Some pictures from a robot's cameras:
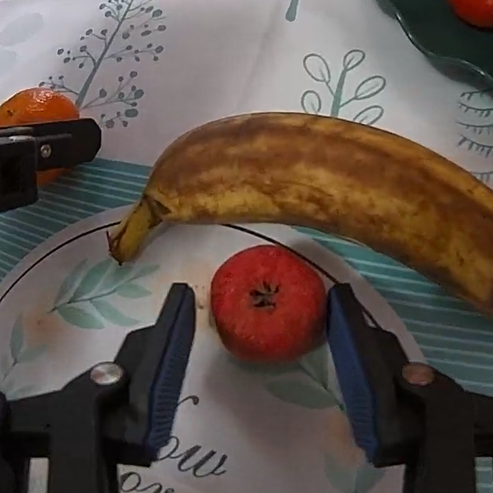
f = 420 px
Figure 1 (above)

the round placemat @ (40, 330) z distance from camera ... 5.7 in
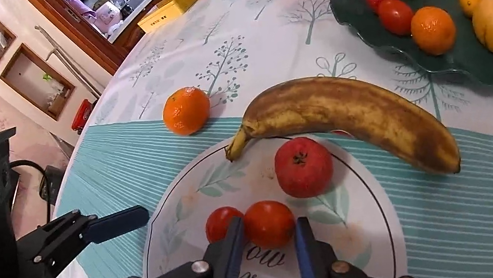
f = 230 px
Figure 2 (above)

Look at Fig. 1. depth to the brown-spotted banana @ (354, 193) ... 4.4 in
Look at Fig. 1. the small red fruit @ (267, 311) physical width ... 1.3 in
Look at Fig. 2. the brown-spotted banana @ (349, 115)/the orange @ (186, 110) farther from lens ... The orange
